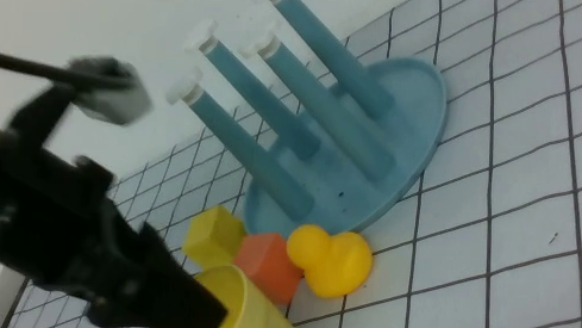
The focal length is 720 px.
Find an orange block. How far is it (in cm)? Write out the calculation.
Location: (261, 258)
Opposite edges: (245, 237), (295, 287)
Span in the image = √((295 - 245)² + (287 - 237)²) = 71 px
True span ≈ 4.3 cm
Depth = focal length × true span / span in the image = 720 × 4.3 / 71 = 43.6 cm
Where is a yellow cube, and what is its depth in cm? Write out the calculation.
Location: (216, 234)
Opposite edges: (199, 265), (227, 210)
Span in the image = √((227 - 199)² + (265 - 210)²) = 62 px
True span ≈ 4.1 cm
Depth = focal length × true span / span in the image = 720 × 4.1 / 62 = 47.6 cm
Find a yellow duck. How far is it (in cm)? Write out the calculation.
Location: (335, 264)
Opposite edges: (310, 225), (355, 288)
Span in the image = √((355 - 310)² + (288 - 225)²) = 77 px
True span ≈ 4.0 cm
Depth = focal length × true span / span in the image = 720 × 4.0 / 77 = 37.4 cm
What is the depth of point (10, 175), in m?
0.271
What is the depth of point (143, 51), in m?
0.590
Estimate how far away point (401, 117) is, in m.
0.439
